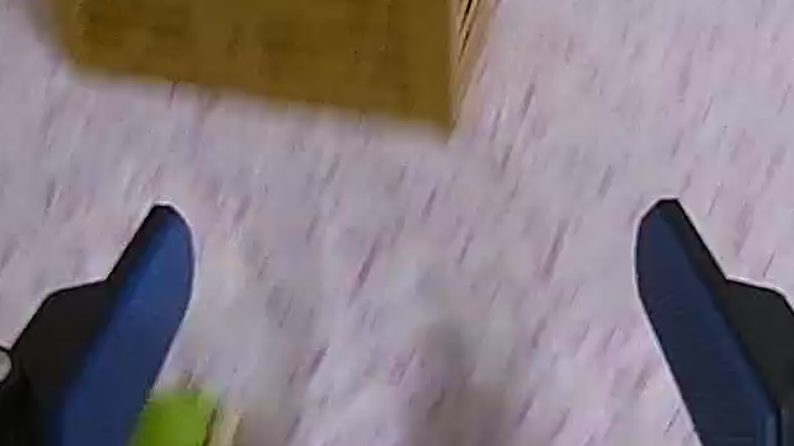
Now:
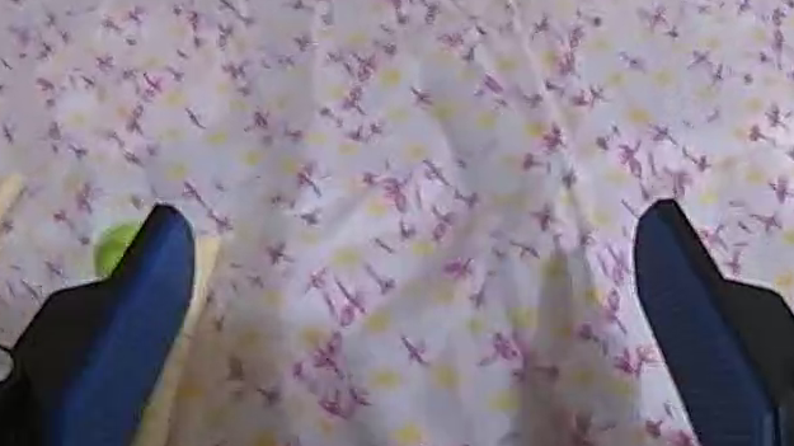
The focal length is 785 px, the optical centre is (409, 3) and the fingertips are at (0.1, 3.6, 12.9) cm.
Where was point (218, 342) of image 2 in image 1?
out of view
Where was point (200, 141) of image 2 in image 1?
[220, 315]
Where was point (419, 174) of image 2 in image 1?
[417, 360]
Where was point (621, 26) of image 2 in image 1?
[601, 225]
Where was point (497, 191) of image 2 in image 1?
[486, 375]
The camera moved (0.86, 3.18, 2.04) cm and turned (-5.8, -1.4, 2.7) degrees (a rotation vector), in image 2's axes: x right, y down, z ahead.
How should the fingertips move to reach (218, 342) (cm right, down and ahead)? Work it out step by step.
Same point in image 1: out of view, so can't triangulate
Depth by eye ≈ 14.3 cm
Right of the camera ≈ -3.8 cm
Down from the camera ≈ 6.8 cm
Offset = (right, down, depth) − fingertips = (-3.8, 6.8, 14.3) − (0.1, 3.6, 12.9) = (-3.9, 3.2, 1.4) cm
Between the fingers? no
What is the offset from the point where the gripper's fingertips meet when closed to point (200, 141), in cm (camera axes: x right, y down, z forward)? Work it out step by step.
Same point in image 1: (220, 315)
Lens distortion: too large to triangulate
Depth by eye ≈ 18.4 cm
Right of the camera ≈ -5.1 cm
Down from the camera ≈ 3.4 cm
Offset = (right, down, depth) − fingertips = (-5.1, 3.4, 18.4) − (0.1, 3.6, 12.9) = (-5.2, -0.2, 5.5) cm
Between the fingers? no
